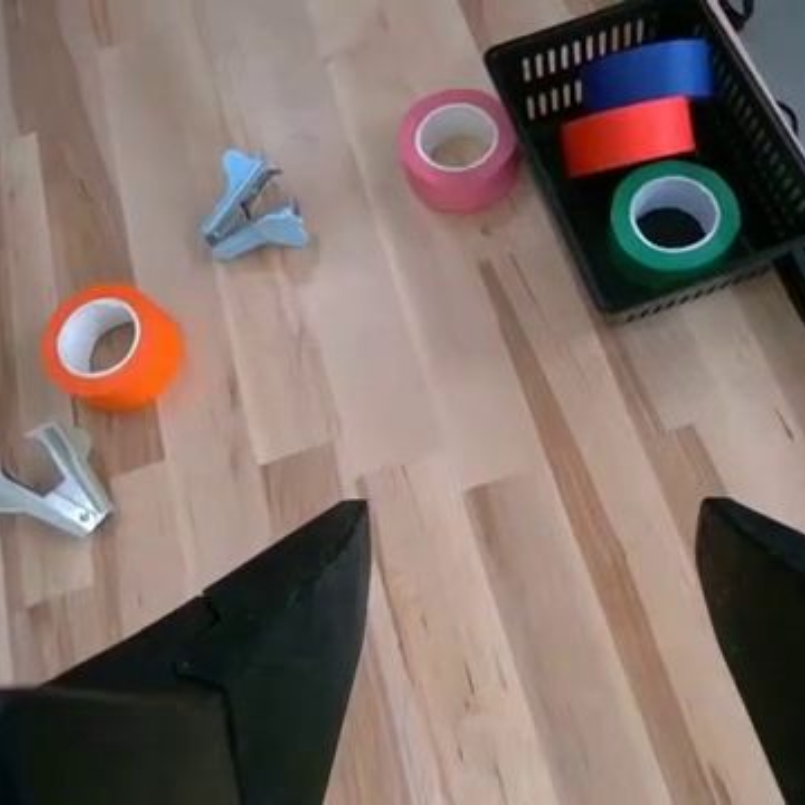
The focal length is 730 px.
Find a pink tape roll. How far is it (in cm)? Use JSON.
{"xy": [459, 112], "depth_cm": 38.5}
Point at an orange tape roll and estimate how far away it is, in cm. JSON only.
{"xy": [121, 387], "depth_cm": 35.0}
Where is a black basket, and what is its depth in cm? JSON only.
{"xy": [747, 148], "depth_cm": 34.8}
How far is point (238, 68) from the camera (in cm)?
43.7
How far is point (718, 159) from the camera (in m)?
0.371
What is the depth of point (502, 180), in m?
0.378
